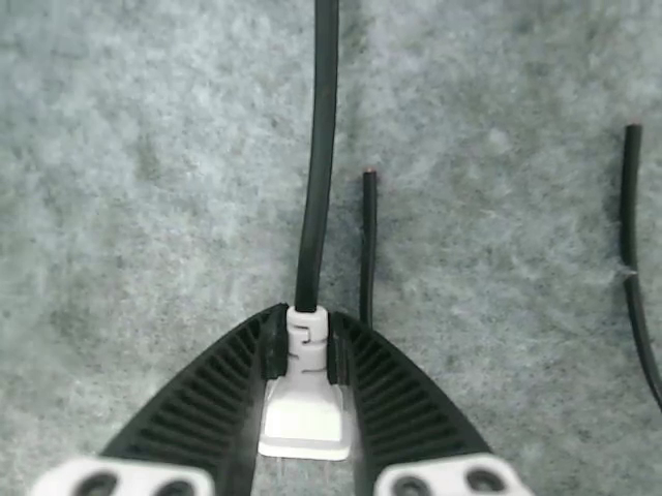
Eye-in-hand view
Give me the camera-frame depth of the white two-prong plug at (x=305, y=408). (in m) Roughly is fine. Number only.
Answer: 0.13
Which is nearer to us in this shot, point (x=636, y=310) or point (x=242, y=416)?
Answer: point (x=242, y=416)
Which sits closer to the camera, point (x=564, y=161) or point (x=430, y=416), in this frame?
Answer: point (x=430, y=416)
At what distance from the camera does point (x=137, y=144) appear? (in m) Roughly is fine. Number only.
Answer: 0.12
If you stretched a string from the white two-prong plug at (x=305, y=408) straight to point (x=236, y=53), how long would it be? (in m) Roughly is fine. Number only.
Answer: 0.09
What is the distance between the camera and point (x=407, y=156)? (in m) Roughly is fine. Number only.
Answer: 0.13
